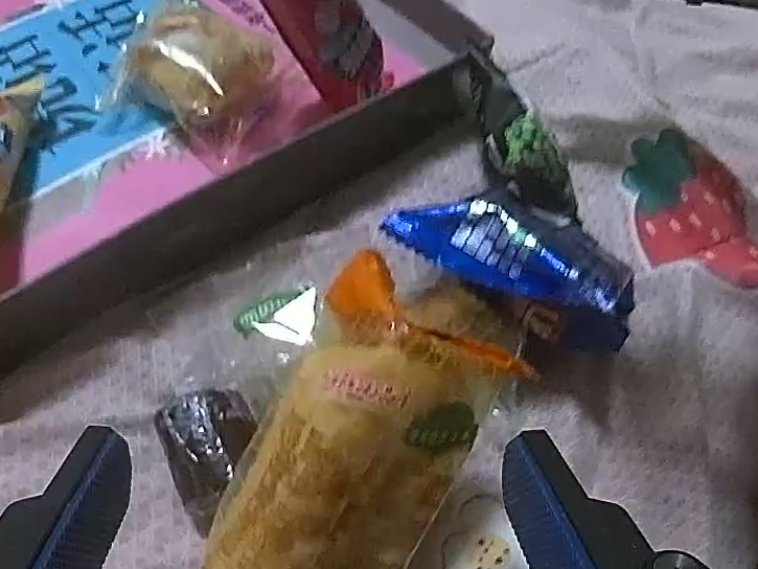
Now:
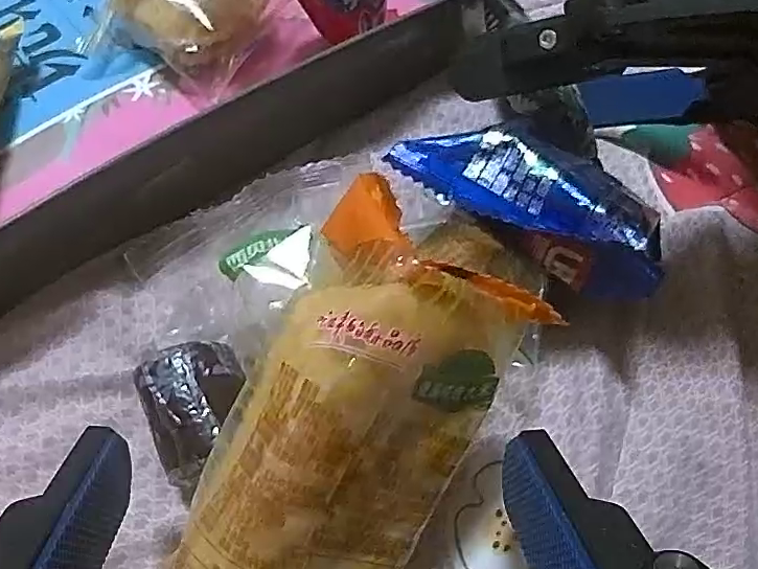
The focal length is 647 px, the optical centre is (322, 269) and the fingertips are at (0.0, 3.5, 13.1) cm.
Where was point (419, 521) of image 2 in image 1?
[410, 548]
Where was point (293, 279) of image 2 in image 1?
[299, 337]
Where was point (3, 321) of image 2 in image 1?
[30, 365]
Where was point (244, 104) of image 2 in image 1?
[252, 169]
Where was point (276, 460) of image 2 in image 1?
[287, 495]
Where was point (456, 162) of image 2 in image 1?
[444, 230]
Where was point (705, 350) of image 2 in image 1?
[671, 395]
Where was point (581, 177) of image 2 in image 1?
[558, 242]
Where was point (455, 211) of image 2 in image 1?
[443, 275]
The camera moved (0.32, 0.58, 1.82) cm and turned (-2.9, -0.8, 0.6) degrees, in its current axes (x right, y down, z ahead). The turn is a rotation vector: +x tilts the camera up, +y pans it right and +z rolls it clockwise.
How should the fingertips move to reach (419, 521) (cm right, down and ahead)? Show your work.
In image 1: (410, 548)
Lens distortion: too large to triangulate
Estimated depth ≈ 11.4 cm
Right of the camera ≈ 1.8 cm
Down from the camera ≈ 4.7 cm
Offset = (right, down, depth) - fingertips = (1.8, 4.7, 11.4) - (0.0, 3.5, 13.1) = (1.8, 1.2, -1.7) cm
Between the fingers? yes
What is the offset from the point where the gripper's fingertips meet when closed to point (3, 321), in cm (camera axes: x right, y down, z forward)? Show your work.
In image 1: (30, 365)
Lens distortion: too large to triangulate
Estimated depth ≈ 16.1 cm
Right of the camera ≈ -8.7 cm
Down from the camera ≈ 1.4 cm
Offset = (right, down, depth) - fingertips = (-8.7, 1.4, 16.1) - (0.0, 3.5, 13.1) = (-8.7, -2.1, 3.0) cm
Between the fingers? no
